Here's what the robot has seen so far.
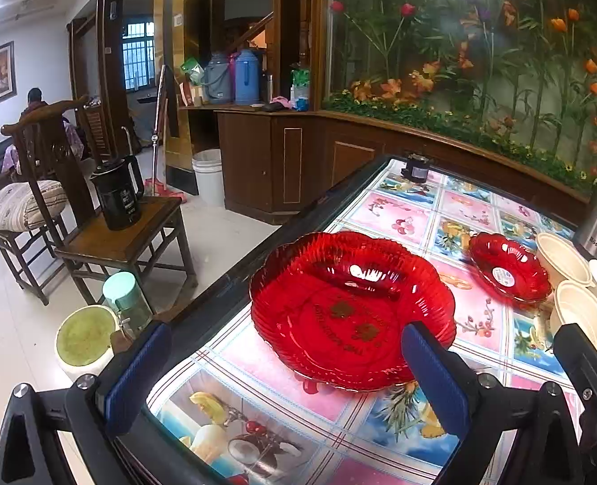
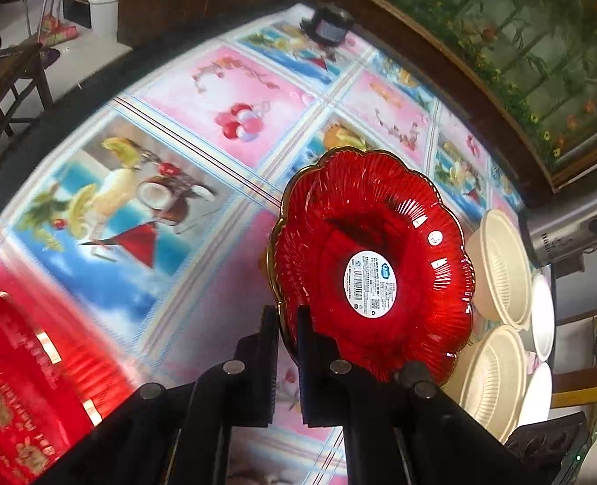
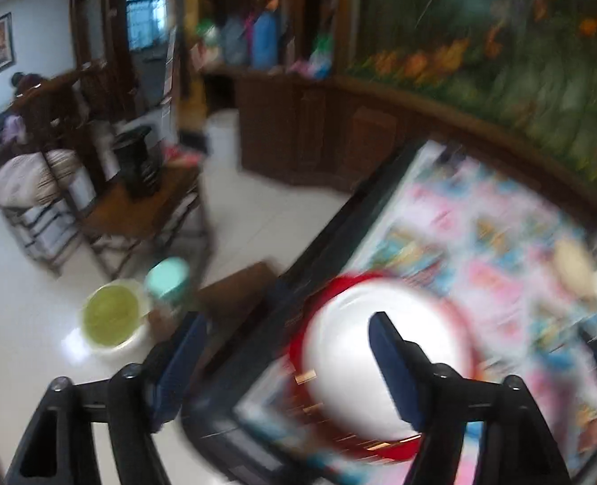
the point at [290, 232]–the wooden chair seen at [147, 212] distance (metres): 0.80
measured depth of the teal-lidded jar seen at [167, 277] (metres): 0.40
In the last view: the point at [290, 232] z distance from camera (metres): 1.47
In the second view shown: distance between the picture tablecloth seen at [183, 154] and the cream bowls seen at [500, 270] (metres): 0.40
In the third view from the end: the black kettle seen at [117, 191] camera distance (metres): 0.79
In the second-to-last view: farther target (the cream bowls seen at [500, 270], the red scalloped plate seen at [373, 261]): cream bowls
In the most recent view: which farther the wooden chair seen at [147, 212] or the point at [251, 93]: point at [251, 93]
